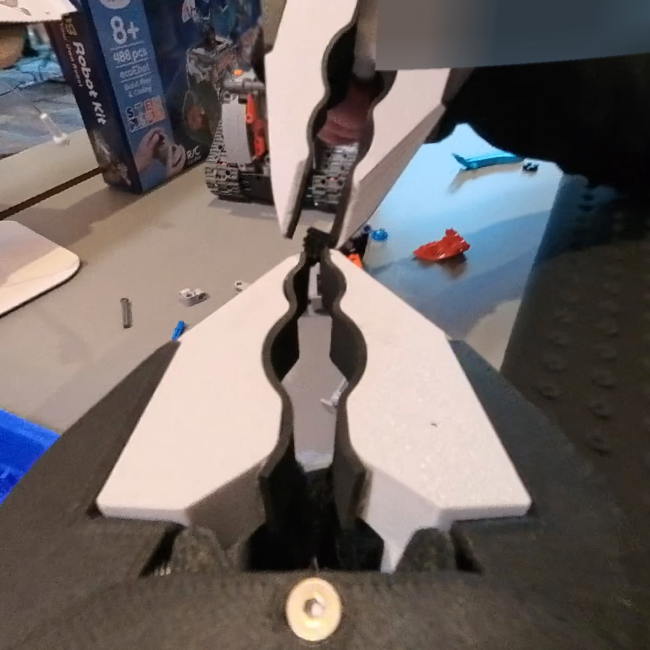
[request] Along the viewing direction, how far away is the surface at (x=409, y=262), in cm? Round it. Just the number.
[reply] 36
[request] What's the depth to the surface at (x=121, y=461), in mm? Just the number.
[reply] 71
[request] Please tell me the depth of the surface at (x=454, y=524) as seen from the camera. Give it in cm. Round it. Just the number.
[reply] 6
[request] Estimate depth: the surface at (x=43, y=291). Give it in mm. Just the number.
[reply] 350
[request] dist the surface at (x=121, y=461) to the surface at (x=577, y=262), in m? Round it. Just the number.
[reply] 0.33
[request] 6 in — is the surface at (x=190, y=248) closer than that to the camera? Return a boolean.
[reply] false
